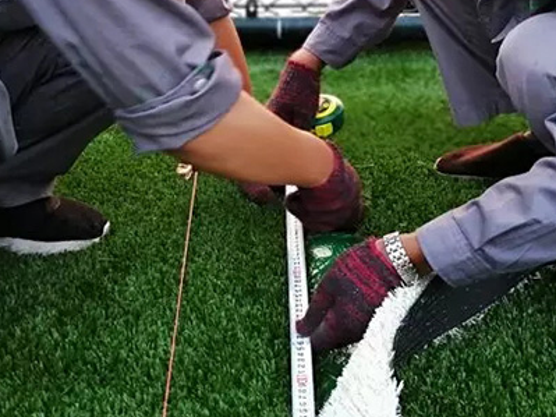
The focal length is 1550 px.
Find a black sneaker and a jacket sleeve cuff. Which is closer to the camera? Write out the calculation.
Black sneaker: pixel (25, 226), depth ~ 236.4 cm
Jacket sleeve cuff: pixel (184, 108), depth ~ 190.5 cm
Compare the depths: 190.5 < 236.4
Closer: jacket sleeve cuff
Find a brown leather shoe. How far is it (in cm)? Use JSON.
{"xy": [493, 158], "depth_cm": 256.6}
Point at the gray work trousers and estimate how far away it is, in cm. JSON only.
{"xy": [546, 71], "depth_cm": 211.4}
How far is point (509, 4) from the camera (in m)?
2.303
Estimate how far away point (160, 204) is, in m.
2.515
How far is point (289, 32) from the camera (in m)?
3.173
